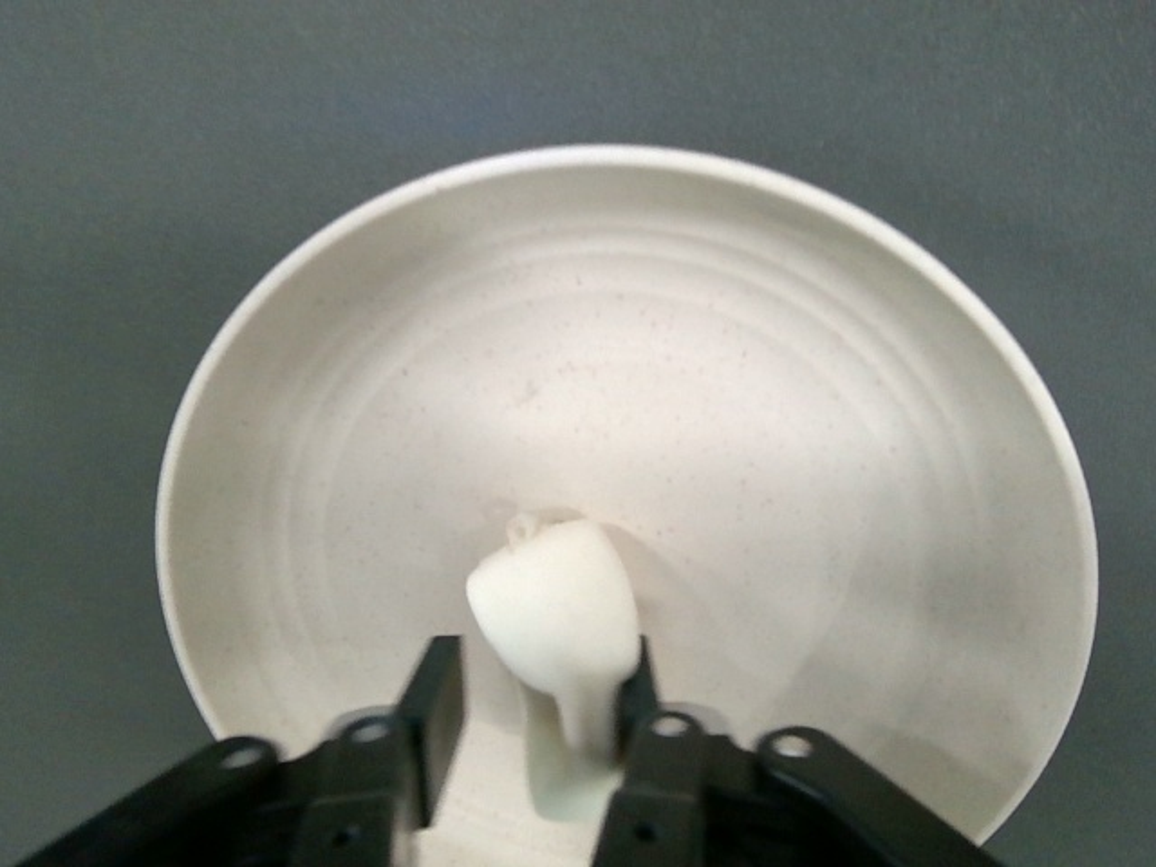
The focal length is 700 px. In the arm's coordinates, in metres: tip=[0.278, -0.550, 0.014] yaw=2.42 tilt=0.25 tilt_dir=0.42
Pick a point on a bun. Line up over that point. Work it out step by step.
Bun: at (551, 624)
Going straight down, the gripper lands at: (539, 705)
Error right in the picture ≈ 0.005 m
Error up in the picture ≈ 0.030 m
Picture right, in the arm's axes = (cos(yaw), sin(yaw)) = (cos(2.42), sin(2.42)) = (-0.751, 0.661)
Picture up, in the arm's axes = (-sin(yaw), cos(yaw)) = (-0.661, -0.751)
Move = error right × picture right + error up × picture up = 0.005 × (-0.751, 0.661) + 0.030 × (-0.661, -0.751) = (-0.024, -0.019) m
Goal = tip + move = (0.278, -0.550) + (-0.024, -0.019) = (0.254, -0.569) m
Distance to move = √((-0.024)² + (-0.019)²) = 0.031 m
Lined up before the move (within 0.02 m)? 0.031 ≥ 0.02, so no
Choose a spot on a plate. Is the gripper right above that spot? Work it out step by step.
Plate: at (813, 454)
Going straight down, the gripper lands at: (539, 705)
Error right in the picture ≈ 0.062 m
Error up in the picture ≈ 0.057 m
Picture right, in the arm's axes = (cos(yaw), sin(yaw)) = (cos(2.42), sin(2.42)) = (-0.751, 0.661)
Picture up, in the arm's axes = (-sin(yaw), cos(yaw)) = (-0.661, -0.751)
Move = error right × picture right + error up × picture up = 0.062 × (-0.751, 0.661) + 0.057 × (-0.661, -0.751) = (-0.084, -0.002) m
Goal = tip + move = (0.278, -0.550) + (-0.084, -0.002) = (0.194, -0.552) m
Distance to move = √((-0.084)² + (-0.002)²) = 0.084 m
Lined up (within 0.02 m)? 0.084 ≥ 0.02, so no
